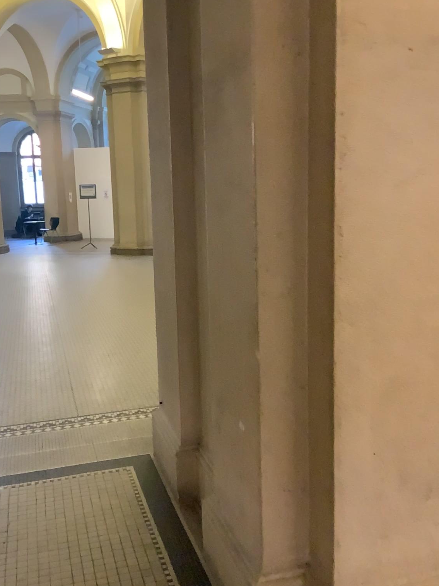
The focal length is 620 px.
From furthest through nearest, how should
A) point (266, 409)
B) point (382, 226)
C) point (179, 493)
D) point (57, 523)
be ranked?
point (179, 493) → point (57, 523) → point (266, 409) → point (382, 226)

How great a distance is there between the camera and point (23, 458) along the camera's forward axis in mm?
3567

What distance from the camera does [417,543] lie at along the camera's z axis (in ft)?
6.64

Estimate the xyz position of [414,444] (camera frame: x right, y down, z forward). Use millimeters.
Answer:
(613, 476, 1965)

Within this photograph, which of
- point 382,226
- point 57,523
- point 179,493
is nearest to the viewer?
point 382,226

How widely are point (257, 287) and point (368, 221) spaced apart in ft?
1.27

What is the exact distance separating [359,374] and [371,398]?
9 centimetres

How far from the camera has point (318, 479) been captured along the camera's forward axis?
2.05 meters

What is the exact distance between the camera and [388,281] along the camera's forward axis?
1.84m

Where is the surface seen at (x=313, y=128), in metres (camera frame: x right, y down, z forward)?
(0.28, -0.50, 1.86)

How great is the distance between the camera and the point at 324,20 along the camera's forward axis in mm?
1766

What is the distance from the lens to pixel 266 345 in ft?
6.45

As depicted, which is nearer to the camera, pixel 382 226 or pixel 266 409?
pixel 382 226

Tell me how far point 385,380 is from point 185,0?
1.90 meters

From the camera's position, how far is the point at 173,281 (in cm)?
296

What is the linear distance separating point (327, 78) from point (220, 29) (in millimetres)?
474

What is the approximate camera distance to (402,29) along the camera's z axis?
1730mm

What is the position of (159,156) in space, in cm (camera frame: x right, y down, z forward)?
(-29, -66, 297)

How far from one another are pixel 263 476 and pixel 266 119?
1138mm

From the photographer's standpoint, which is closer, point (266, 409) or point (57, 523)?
point (266, 409)

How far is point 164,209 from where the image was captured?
2.91 meters

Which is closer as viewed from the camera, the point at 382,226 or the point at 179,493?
the point at 382,226

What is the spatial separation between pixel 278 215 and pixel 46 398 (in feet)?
10.2
